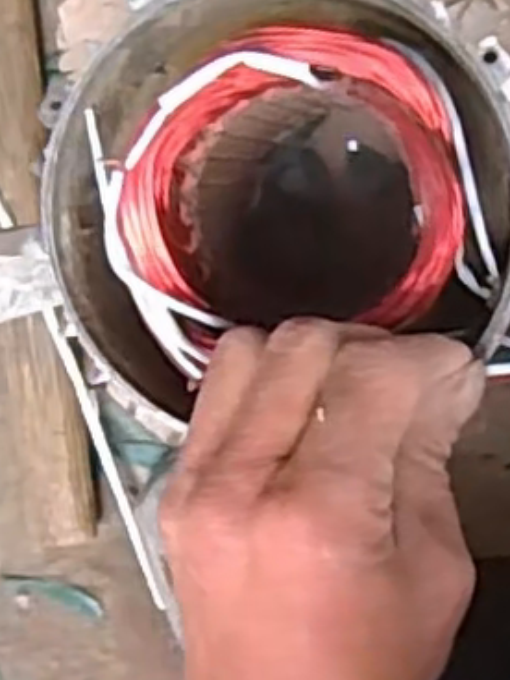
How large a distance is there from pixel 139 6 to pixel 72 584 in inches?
12.47

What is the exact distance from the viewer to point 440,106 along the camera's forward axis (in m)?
0.353

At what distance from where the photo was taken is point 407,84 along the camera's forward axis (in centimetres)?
35.2

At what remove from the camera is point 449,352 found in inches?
12.90

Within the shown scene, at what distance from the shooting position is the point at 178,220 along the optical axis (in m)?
0.405

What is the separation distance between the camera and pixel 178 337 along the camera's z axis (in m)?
0.378

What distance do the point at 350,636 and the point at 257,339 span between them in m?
0.082

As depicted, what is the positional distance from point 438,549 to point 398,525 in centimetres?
1.3

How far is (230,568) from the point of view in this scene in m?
0.300

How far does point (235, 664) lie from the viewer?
310 mm

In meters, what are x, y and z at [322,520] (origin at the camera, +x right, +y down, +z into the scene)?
(0.016, 0.043, 0.284)

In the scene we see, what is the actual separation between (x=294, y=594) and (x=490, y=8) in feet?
0.995

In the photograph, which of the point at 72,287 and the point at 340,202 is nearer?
the point at 72,287

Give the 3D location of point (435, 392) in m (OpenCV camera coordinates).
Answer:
(0.051, 0.014, 0.326)

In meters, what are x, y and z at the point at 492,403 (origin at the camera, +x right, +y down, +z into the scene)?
(0.108, 0.028, 0.531)

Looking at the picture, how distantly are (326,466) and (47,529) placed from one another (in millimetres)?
293

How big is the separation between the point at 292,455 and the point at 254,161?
0.214 metres

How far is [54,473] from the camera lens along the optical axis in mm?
547

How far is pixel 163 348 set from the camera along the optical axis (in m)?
0.378

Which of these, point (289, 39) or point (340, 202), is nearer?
point (289, 39)
